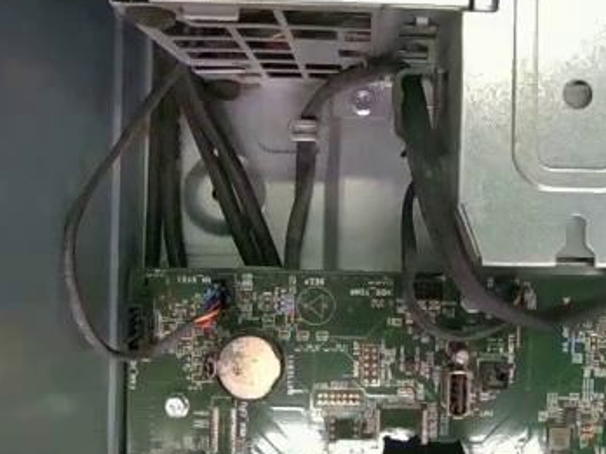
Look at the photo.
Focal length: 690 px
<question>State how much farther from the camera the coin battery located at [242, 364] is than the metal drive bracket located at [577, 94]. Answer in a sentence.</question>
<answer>Relative to the metal drive bracket located at [577, 94], the coin battery located at [242, 364] is further back by 8.5 centimeters.</answer>
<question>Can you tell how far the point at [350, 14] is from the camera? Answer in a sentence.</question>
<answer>The distance from the camera to the point at [350, 14] comes out to 15.2 centimeters.</answer>
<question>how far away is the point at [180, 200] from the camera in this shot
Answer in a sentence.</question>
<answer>From the viewpoint of this photo, the point at [180, 200] is 24.7 centimeters away.</answer>
